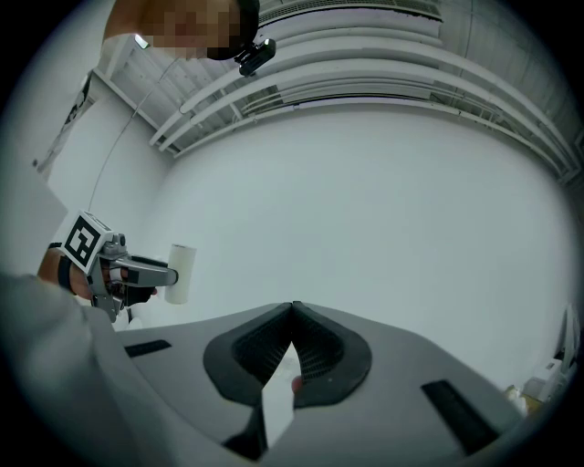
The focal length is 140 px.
Tell me the distance from the camera to point <182, 254>. (in centimeters) Answer: 19.0 cm
In terms of distance from the camera, by what margin does point <223, 193> exceed point <231, 298> in centimeters? Answer: 26.2 cm
distance from camera to point <191, 233> in centimeters? Answer: 84.2 cm
What's farther from the viewpoint: point <219, 299> or point <179, 279>? Answer: point <219, 299>
Quick one: depth of point <324, 177> in centimeters? Answer: 67.9 cm
Q: distance between point <324, 177> and point <219, 299> in centimeters? Answer: 83.4 cm
